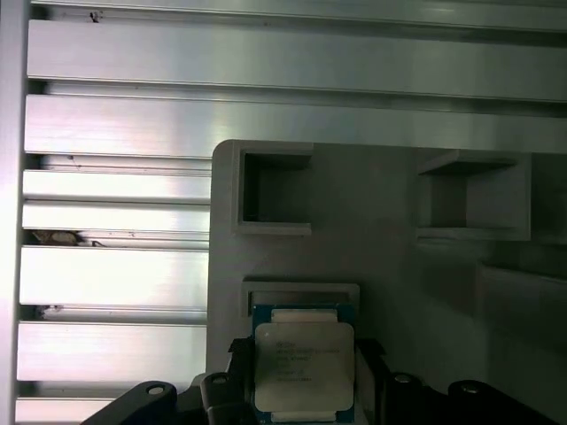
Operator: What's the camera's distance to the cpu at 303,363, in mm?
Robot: It's 144mm away.
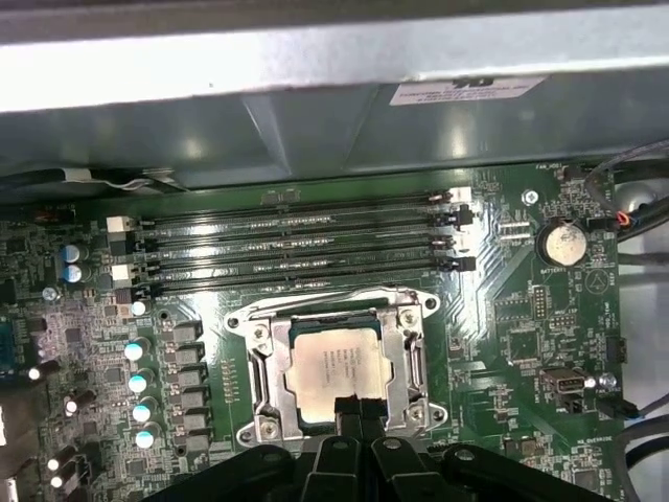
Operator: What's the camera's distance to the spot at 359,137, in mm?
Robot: It's 125mm away.
